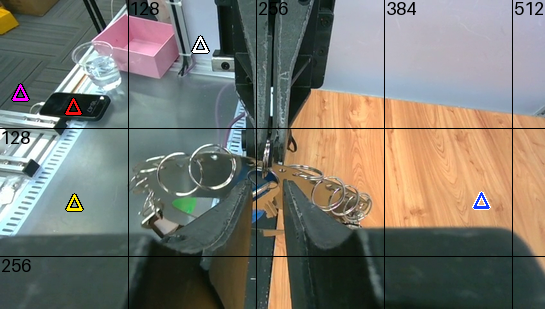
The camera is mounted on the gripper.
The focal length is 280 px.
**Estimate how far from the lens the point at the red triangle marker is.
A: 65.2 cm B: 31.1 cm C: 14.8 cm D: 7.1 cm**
A

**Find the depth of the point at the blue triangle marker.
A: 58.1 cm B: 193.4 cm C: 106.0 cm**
A

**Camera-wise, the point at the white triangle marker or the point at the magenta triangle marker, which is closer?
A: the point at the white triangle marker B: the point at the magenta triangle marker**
A

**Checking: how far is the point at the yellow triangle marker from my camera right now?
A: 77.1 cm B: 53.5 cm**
B

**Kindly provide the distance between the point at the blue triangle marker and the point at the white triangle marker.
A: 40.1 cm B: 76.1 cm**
B

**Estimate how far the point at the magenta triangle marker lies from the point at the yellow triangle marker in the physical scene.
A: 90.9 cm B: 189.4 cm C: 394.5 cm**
B

